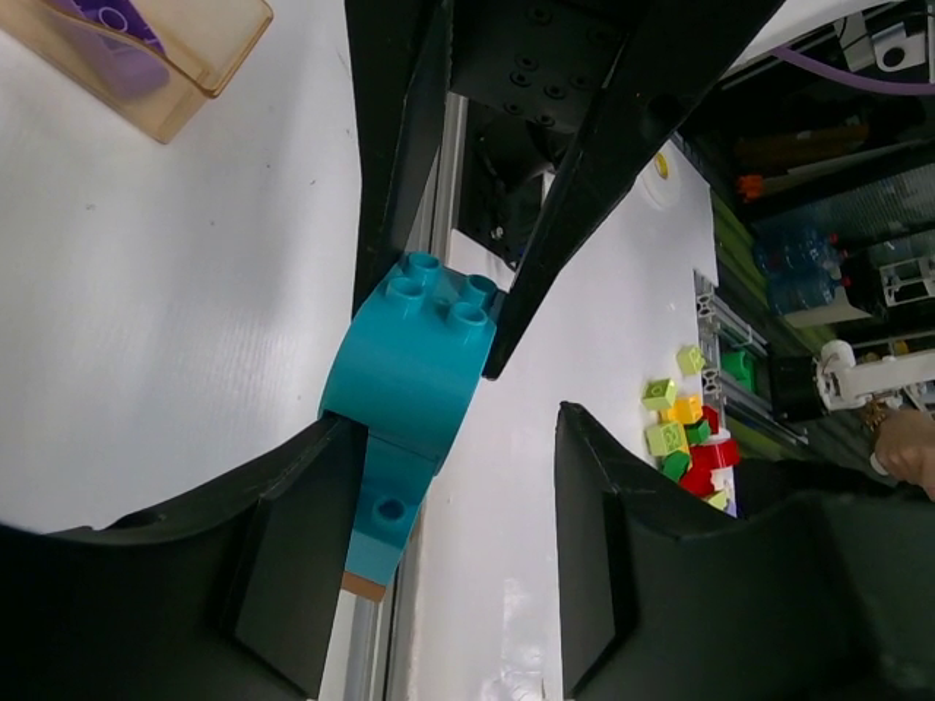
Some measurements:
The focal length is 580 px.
What's the fingertip-to-target distance if the target is the tan container at (154, 57), in centimeters? -> 25.4
How far off is the cyan lego at (403, 378) from the hand's fingertips, in centimeters? -> 2.2
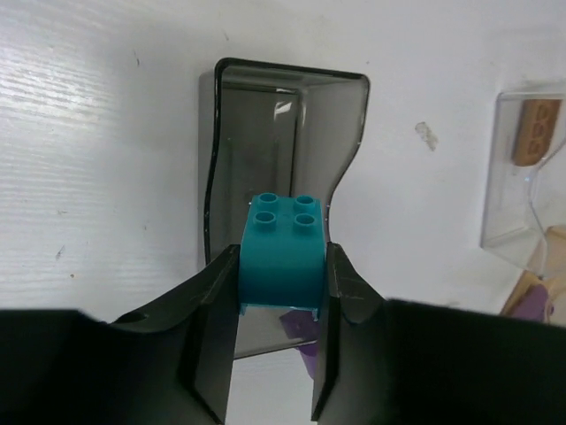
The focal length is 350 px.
What's the fingertip-to-target distance if the target is the cyan lego at (284, 243), in centimeters? -> 1.7
